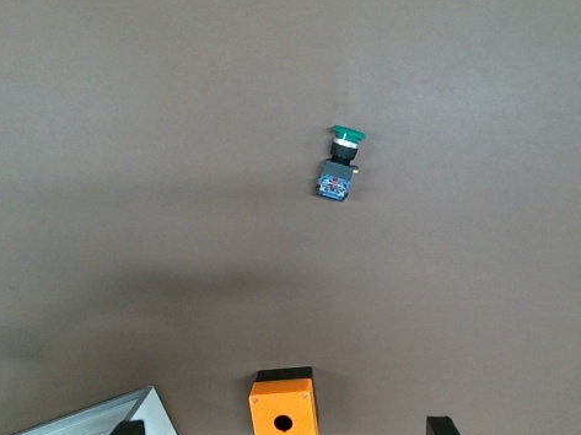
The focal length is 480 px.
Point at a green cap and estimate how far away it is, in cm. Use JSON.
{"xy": [347, 134], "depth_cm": 51.0}
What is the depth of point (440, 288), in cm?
57.3
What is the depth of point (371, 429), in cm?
62.3
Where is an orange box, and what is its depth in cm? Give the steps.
Position in the image: (284, 414)
Edge pixels: (250, 413), (316, 408)
Apparent size = √((316 - 250)² + (413 - 408)²) = 66 px
Real size ≈ 7.8 cm
Depth = focal length × real size / apparent size = 480 × 7.8 / 66 = 56.7 cm
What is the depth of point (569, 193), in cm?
54.0
